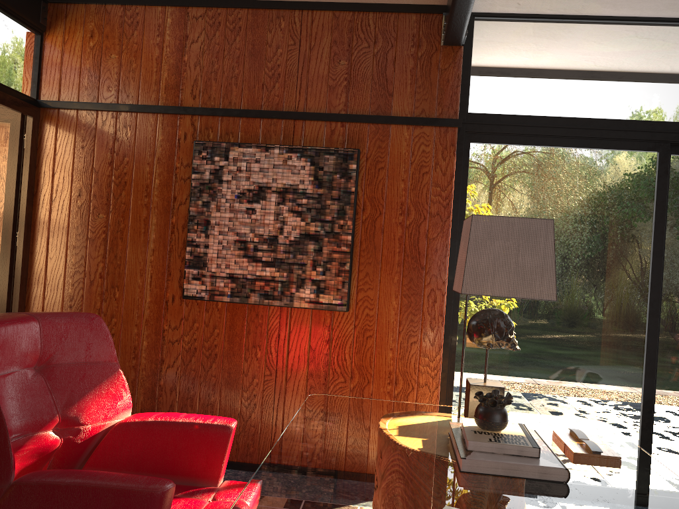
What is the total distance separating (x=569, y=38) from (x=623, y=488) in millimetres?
2459

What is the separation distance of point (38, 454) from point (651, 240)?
9.68 feet

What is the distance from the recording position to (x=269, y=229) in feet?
10.4

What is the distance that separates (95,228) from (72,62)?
0.96 meters

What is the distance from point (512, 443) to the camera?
5.36 ft

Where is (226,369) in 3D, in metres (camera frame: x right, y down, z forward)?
(-0.62, 0.63, 3.23)

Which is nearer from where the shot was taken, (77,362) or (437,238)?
(77,362)

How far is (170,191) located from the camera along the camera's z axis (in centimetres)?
329

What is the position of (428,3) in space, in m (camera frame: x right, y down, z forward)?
(0.47, -1.34, 3.13)

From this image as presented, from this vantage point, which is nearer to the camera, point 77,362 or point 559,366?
point 77,362

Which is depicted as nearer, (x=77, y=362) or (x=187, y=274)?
(x=77, y=362)

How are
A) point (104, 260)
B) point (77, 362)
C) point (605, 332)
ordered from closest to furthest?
point (77, 362) < point (605, 332) < point (104, 260)

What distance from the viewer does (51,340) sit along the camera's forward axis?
1.77m

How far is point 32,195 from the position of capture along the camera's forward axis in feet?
11.0

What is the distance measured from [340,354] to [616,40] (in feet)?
7.34

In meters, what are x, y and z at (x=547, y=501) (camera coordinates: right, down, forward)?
(0.50, 0.59, 1.41)

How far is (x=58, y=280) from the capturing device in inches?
132

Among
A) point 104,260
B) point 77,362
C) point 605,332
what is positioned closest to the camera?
point 77,362

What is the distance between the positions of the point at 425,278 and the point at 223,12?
1.85m

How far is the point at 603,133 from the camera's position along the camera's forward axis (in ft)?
10.2

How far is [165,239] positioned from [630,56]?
270 cm

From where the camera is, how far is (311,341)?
3.19 metres

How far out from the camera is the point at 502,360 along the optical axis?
10.4 ft
